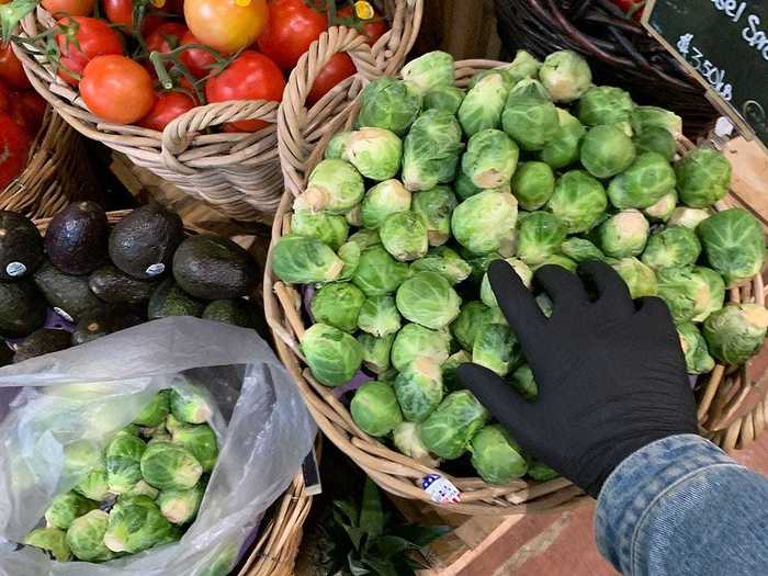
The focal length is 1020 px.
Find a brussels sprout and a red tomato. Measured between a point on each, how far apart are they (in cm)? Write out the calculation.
Brussels sprout: pixel (431, 150), depth ≈ 80.6 cm
Red tomato: pixel (247, 85), depth ≈ 94.0 cm
Gap across the image ≈ 18.1 cm
Depth gap = 94.0 − 80.6 = 13.4 cm
Total distance = √(gap across the image² + depth gap²) = √(18.1² + 13.4²) = 22.5 cm
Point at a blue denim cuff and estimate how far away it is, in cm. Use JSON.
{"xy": [646, 492], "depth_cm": 69.7}
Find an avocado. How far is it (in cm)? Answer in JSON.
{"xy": [214, 268], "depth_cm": 94.6}
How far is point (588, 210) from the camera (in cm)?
81.2
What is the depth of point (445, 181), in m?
0.833
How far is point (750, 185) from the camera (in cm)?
101.8
